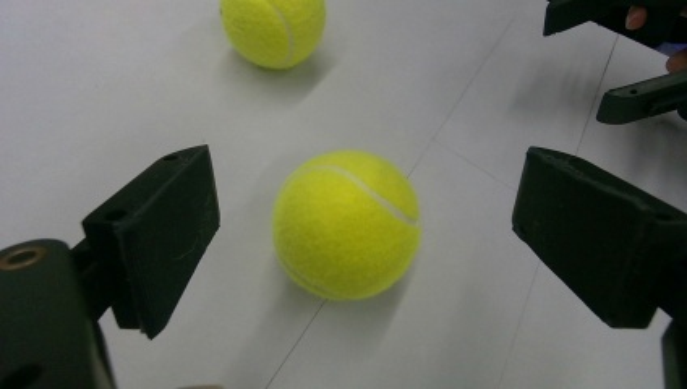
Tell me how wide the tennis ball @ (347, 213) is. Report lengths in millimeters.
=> About 60 mm.
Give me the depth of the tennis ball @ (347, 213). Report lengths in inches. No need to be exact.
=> Around 5 in.
